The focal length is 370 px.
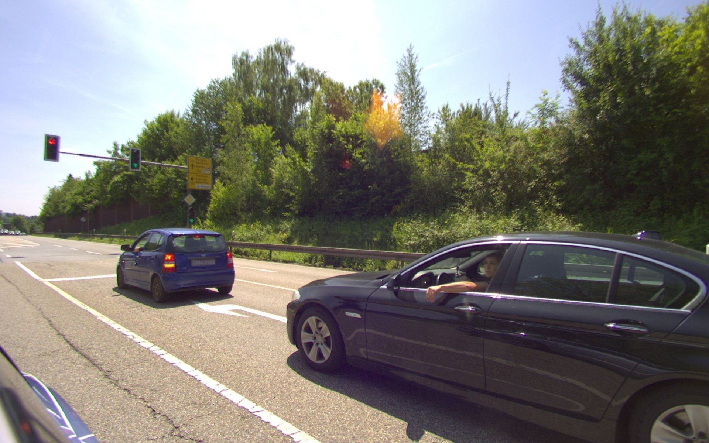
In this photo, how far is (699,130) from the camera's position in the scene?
33.4 feet

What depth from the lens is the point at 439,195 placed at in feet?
55.0

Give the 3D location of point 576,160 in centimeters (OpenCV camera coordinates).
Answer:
(782, -199, 1266)

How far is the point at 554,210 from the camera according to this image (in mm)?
13420

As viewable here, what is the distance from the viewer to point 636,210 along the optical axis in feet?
36.6

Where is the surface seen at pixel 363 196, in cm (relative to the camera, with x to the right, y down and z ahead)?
(75, -120, 1888)

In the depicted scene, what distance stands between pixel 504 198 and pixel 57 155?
23.3 metres

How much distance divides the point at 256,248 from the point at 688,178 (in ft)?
55.8

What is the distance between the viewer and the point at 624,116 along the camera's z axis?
1148 cm

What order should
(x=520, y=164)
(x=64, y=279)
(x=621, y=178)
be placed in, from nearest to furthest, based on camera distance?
(x=64, y=279)
(x=621, y=178)
(x=520, y=164)

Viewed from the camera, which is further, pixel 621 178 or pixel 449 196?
pixel 449 196

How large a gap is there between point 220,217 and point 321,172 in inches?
516

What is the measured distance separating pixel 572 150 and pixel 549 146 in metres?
1.83

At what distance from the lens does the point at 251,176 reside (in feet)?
102

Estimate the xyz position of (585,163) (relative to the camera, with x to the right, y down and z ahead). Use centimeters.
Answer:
(791, -184, 1233)

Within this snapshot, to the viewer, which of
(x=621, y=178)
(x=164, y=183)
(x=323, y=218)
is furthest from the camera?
(x=164, y=183)

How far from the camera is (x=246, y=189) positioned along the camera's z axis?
29.3m

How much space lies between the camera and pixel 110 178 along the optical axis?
5079 centimetres

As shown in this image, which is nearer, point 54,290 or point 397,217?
point 54,290

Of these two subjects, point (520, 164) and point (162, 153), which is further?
point (162, 153)

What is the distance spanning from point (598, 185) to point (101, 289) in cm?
1449

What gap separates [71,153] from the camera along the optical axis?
2107 cm

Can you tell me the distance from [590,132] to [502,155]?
3524 mm
